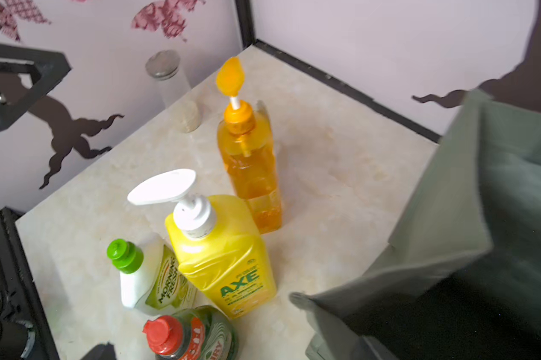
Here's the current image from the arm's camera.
If the gripper moves 10 centimetres in the direction it points, is it still short of the white bottle @ column 150, row 277, or not? (Y/N)
Y.

The dark bottle @ column 195, row 352 - right of the hand or not? (Y/N)
N.

What distance lies between the yellow pump bottle @ column 225, row 259 and the tips of the gripper? Give it in cm.
17.6

how far is the white bottle @ column 150, row 277 off the gripper centerline, left or right? Give it in cm. Count right as positive.
-10.2

